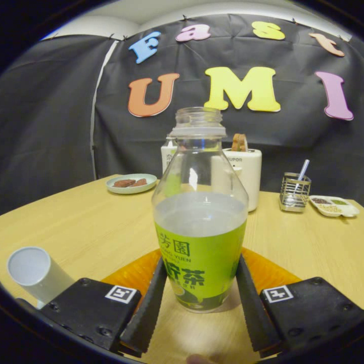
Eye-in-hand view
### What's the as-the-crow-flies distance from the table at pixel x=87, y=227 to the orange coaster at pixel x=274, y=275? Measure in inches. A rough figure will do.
14 inches.

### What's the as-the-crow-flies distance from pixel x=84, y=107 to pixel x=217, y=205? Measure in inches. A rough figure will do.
49 inches.

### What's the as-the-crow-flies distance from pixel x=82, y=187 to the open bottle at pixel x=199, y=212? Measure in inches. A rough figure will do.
27 inches.

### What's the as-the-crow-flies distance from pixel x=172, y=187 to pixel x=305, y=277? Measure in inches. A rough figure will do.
9 inches.

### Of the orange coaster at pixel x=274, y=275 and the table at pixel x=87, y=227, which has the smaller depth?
The orange coaster.

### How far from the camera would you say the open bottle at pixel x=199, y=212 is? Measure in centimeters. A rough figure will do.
9 centimeters.

